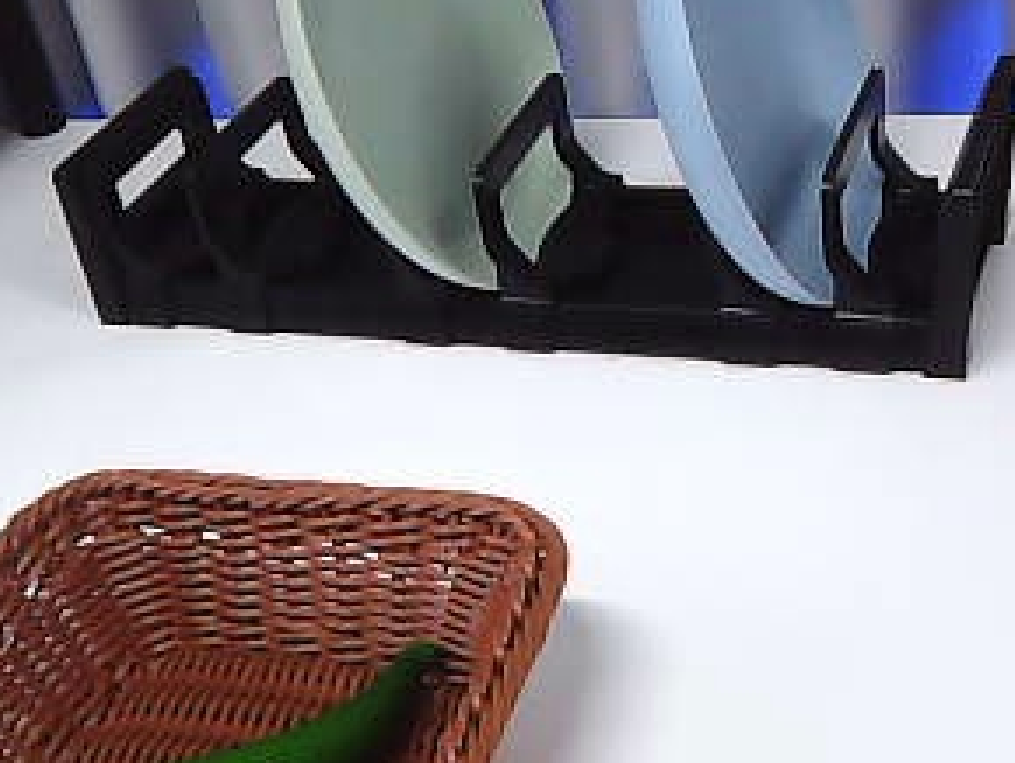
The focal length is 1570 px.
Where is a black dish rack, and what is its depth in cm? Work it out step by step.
Location: (225, 246)
Endpoints: (536, 88), (540, 347)
Span in pixels = sqrt((540 - 536)^2 + (347 - 88)^2) = 259 px
Physical span: about 11.7 cm
Distance = focal length * physical span / span in pixels = 1570 * 11.7 / 259 = 70.9 cm
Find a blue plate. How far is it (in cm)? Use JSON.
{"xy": [754, 54], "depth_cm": 64.5}
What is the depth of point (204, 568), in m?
0.537
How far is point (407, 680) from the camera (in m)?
0.490
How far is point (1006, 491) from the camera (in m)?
0.559
